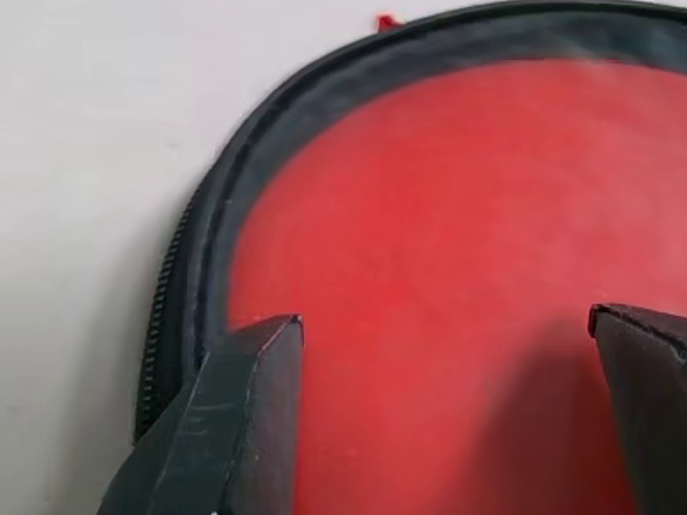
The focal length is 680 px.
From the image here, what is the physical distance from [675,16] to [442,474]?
132 mm

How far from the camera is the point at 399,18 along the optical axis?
17.9cm

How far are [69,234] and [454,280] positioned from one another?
0.075 m

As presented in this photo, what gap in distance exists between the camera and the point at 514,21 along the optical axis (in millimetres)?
162

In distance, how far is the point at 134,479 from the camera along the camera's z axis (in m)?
0.066

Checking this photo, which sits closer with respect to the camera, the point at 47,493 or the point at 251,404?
the point at 251,404

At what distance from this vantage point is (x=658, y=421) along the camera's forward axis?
0.259ft

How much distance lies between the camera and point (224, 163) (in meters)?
0.131

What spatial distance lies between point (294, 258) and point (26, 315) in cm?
4.9

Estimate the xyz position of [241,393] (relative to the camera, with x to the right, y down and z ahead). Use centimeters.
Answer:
(-1.1, 1.5, 7.3)

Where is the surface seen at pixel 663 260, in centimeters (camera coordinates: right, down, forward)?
(6.0, 0.0, 12.4)

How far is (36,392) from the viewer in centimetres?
11.4

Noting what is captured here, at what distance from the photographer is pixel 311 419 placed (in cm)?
10.4

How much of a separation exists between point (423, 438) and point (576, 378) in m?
0.028

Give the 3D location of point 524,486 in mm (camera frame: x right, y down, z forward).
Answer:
(26, 34, 97)

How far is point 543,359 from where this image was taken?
4.38 inches

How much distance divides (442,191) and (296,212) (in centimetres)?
2.9

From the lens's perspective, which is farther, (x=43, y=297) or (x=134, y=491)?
(x=43, y=297)

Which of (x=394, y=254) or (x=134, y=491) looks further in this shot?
(x=394, y=254)

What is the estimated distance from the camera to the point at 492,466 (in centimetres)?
9.9

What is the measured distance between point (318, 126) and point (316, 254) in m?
0.034
